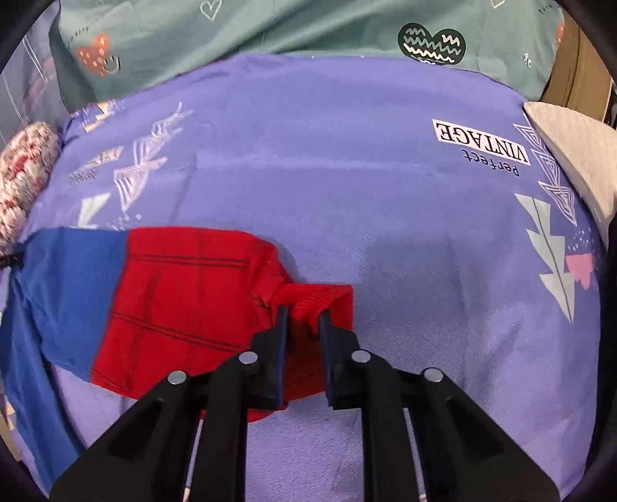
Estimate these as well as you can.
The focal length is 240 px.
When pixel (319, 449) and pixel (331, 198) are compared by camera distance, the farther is pixel (331, 198).
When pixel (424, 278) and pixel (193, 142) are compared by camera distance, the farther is pixel (193, 142).
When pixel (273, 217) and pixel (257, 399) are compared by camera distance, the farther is pixel (273, 217).
